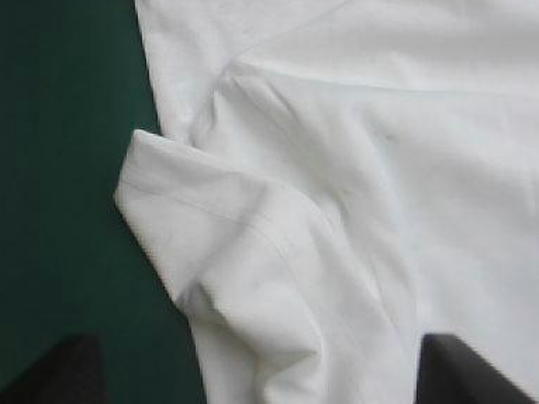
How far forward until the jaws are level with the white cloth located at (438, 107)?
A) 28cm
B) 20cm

B

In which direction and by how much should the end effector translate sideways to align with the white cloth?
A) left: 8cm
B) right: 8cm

B

